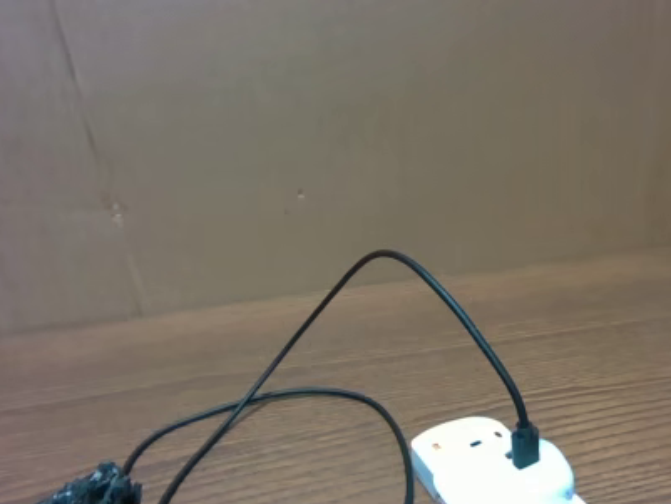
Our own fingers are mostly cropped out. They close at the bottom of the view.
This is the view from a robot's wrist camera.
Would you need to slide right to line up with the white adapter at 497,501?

yes

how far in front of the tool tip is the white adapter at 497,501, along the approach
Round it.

around 0.13 m

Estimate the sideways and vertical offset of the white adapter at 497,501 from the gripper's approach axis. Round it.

right 0.04 m / down 0.13 m

